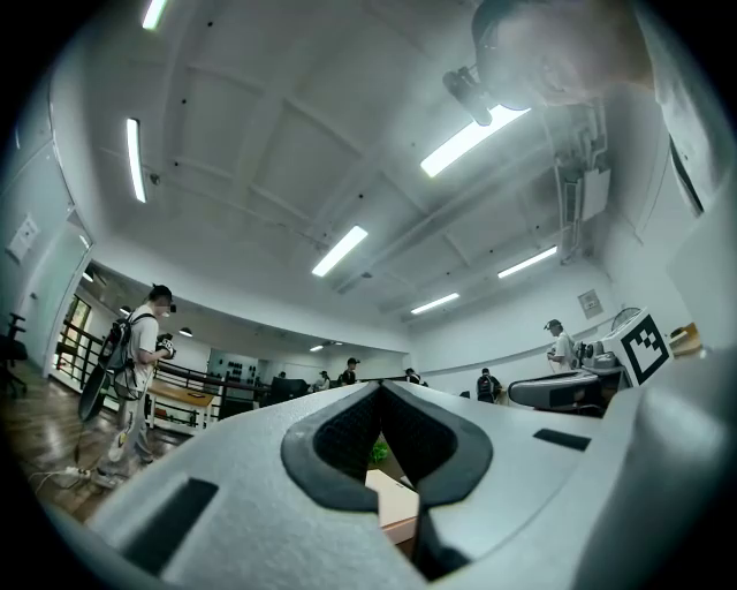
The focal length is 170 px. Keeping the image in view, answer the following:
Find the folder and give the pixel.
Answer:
(393, 508)

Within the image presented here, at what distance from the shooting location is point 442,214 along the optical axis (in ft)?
8.520

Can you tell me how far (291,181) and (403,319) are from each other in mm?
4861

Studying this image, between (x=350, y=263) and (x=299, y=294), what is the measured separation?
132.1cm

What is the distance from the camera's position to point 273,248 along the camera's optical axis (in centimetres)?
334.0

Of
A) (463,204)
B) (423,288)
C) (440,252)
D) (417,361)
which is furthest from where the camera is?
(417,361)

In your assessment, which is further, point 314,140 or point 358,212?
point 358,212

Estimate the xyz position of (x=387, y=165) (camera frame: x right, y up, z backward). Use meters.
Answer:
(0.167, 1.778, -2.056)

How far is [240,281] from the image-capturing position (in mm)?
2843

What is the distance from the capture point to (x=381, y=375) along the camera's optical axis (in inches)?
232.21

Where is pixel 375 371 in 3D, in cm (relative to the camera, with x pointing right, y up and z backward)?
(2.8, -281.6, -610.4)

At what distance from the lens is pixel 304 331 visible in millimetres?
3427

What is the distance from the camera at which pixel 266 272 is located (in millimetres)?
3294

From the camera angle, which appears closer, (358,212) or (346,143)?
(346,143)

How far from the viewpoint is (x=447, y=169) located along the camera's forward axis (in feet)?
6.695

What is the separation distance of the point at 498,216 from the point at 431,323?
11.670 ft

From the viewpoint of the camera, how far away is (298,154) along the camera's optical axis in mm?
1939

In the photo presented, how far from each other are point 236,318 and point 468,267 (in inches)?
189.36
